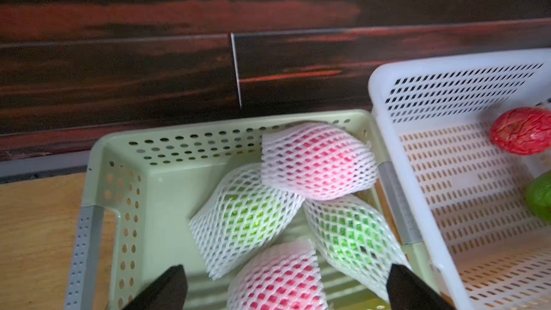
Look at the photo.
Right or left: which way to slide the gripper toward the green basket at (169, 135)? left
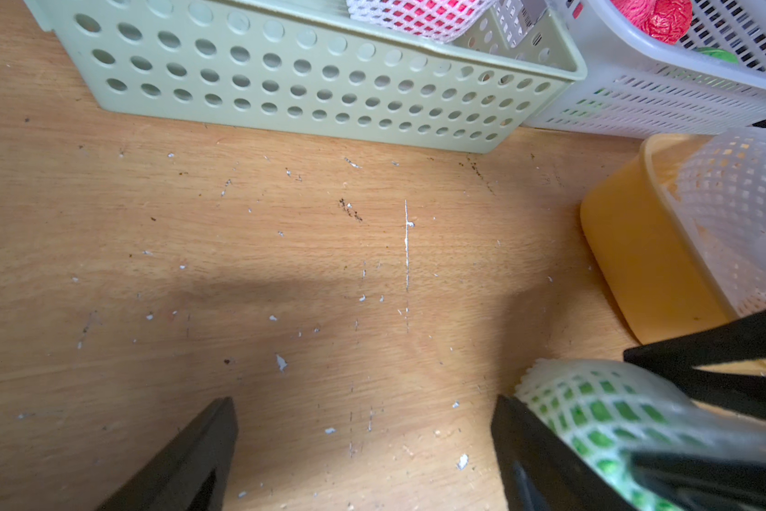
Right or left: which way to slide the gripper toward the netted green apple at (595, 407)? right
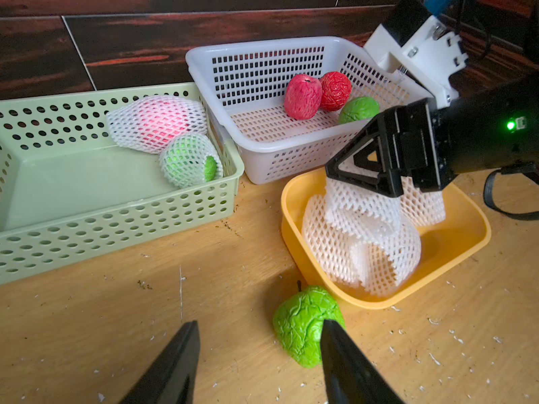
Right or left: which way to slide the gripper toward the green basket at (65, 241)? left
